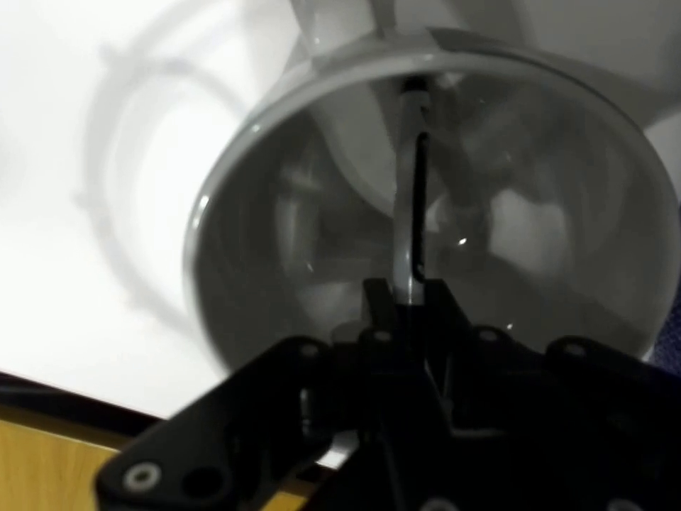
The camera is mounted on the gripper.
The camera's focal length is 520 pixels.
does the marker at (405, 178) sit closer to the lens than the spot at (124, 145) does
Answer yes or no.
Answer:
Yes.
Estimate, in the real 3D scene, the distance from the marker at (405, 178) to the spot at (633, 229). Use centimeters. Number only.
Answer:
6.1
For this image, determine the depth of the spot at (18, 464). Use centimeters. Number only.
Answer:
29.2
Estimate the distance between the camera and the spot at (633, 229). Use centimeters. Number only.
Answer:
14.1
Which has the larger depth value, the spot at (481, 253) or the spot at (242, 336)?
Answer:
spot at (481, 253)
From the camera, how far is the spot at (175, 157) in centimeters? Number only.
Answer:
20.0
Checking: how far is the spot at (628, 262) from my camera right now in centimeters? Number only.
Answer:
14.6
